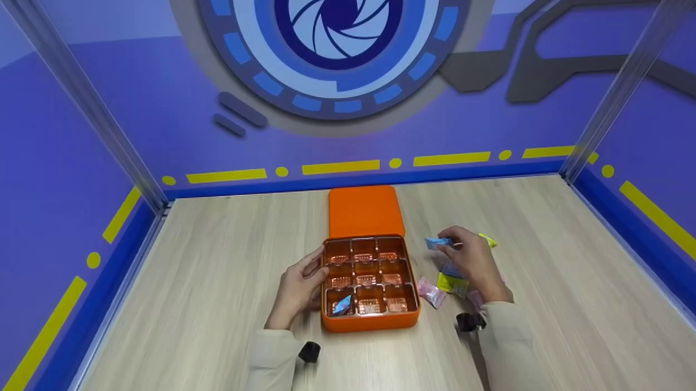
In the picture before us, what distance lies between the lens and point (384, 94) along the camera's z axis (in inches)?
27.14

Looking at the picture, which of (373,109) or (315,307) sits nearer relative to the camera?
(315,307)

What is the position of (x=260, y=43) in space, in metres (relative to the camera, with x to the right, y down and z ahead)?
(-0.178, -0.309, 0.590)

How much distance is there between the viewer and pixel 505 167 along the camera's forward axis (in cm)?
86.9

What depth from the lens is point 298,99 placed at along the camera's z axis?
0.681 metres

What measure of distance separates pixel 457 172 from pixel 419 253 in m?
0.304

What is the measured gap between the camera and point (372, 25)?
1.920 ft

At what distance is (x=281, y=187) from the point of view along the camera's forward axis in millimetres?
847

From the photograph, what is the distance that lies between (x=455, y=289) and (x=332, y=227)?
308 mm

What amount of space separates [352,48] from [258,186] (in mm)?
449

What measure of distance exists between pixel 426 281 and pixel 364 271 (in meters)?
0.133

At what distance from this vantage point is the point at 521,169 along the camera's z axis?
87.5 cm

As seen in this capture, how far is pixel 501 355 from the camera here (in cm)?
45.8

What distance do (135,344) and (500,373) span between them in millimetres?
648

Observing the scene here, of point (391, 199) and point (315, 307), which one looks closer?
point (315, 307)

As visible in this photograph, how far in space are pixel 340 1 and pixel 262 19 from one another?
6.08 inches

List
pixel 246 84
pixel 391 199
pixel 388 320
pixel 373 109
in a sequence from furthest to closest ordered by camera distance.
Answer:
1. pixel 391 199
2. pixel 373 109
3. pixel 246 84
4. pixel 388 320

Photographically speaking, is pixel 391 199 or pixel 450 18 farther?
pixel 391 199

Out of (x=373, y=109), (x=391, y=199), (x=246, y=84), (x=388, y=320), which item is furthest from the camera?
(x=391, y=199)

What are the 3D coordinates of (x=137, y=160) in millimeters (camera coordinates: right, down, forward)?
(-538, -90, 743)

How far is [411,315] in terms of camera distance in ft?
1.831

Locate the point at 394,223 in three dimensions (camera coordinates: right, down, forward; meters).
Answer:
(0.116, 0.070, 0.742)

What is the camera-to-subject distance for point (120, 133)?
2.303 ft
